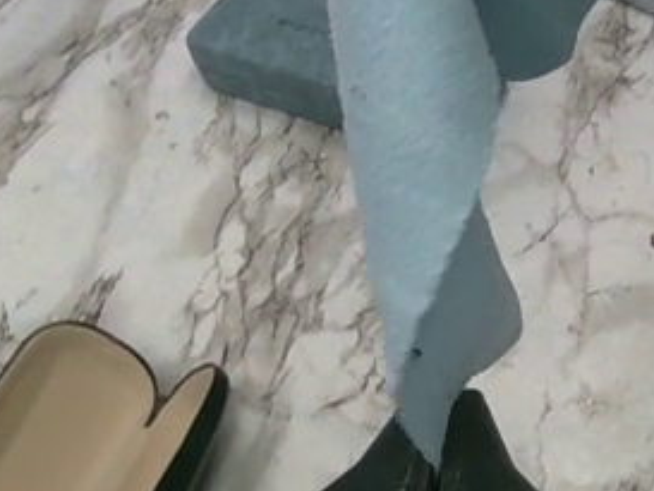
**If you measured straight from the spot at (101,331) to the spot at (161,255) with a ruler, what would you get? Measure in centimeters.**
roughly 7.2 cm

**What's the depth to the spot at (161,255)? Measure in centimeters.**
It's about 47.7 cm away.

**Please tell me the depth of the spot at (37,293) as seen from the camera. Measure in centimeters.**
48.0 cm from the camera.

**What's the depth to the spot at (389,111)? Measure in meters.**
About 0.097 m from the camera.

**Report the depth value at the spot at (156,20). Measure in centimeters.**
Close to 58.7 cm.

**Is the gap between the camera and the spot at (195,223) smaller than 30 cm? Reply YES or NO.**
NO

